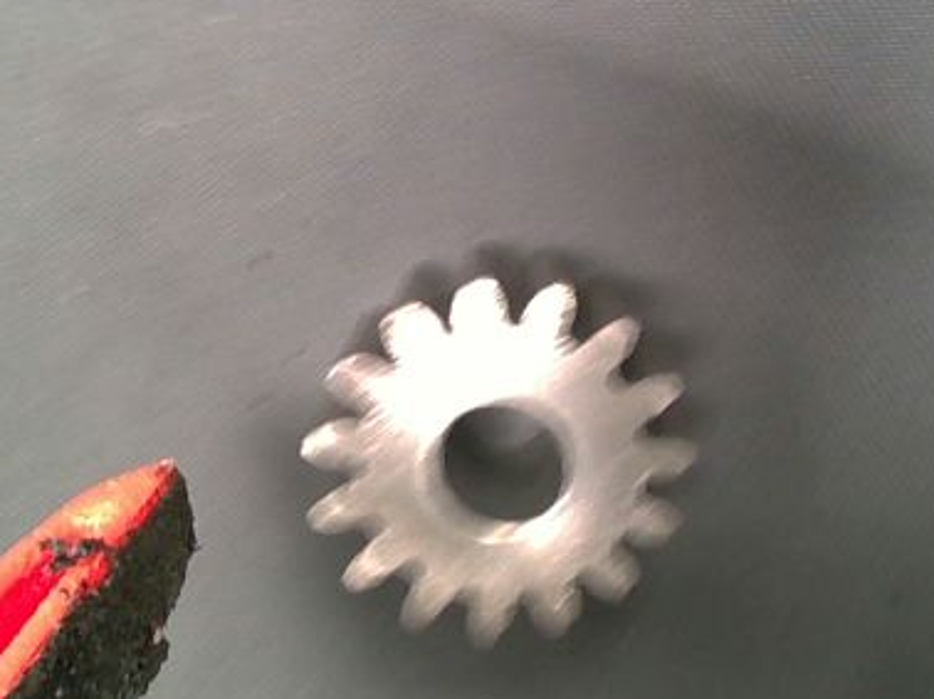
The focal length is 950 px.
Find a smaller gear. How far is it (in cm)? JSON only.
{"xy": [488, 359], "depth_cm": 10.7}
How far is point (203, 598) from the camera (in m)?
0.132
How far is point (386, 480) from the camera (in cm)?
10.9
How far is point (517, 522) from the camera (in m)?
0.111
